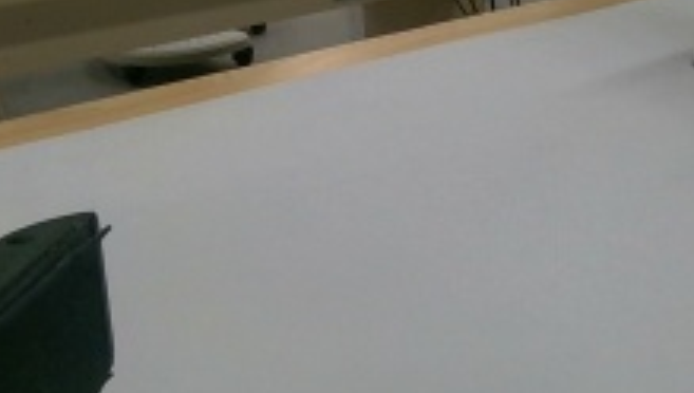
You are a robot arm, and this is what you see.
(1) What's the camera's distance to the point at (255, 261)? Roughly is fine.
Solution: 285 mm from the camera.
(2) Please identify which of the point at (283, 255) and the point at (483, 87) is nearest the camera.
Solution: Looks like the point at (283, 255).
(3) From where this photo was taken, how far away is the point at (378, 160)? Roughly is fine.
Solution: About 354 mm from the camera.
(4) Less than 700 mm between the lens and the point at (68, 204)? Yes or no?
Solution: yes
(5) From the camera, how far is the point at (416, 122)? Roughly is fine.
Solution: About 387 mm from the camera.
